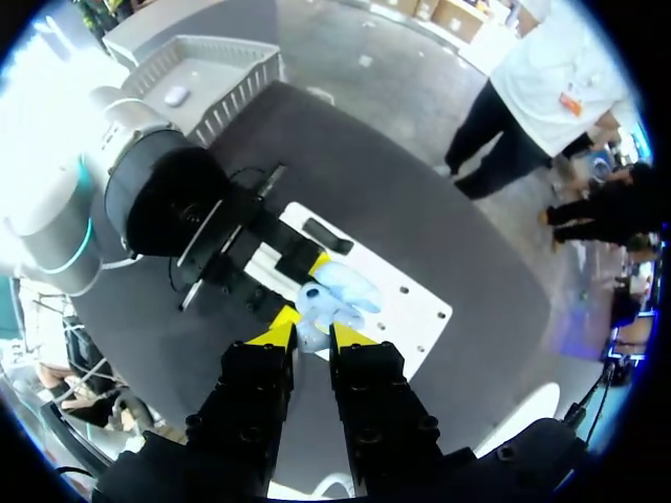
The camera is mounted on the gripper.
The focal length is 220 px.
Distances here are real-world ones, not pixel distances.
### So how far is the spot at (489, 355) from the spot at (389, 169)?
383 mm.

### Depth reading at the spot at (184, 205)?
104 mm.

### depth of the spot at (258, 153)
304 mm.

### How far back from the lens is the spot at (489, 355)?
286 mm.

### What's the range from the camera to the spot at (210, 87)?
314 mm.

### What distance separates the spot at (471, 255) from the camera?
306 mm.

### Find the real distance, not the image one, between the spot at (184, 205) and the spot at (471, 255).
380 mm.

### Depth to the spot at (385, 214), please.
305 mm.

